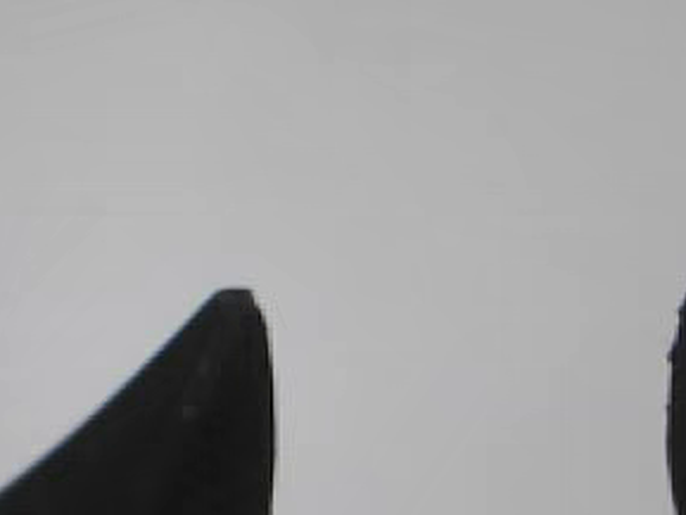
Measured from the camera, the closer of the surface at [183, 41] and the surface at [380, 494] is the surface at [380, 494].
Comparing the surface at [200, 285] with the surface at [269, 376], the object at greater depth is the surface at [200, 285].
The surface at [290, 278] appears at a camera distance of 38.7cm.
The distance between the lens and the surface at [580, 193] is 39.5cm.
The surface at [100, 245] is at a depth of 40.1cm.
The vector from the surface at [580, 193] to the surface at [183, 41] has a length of 16.3cm.
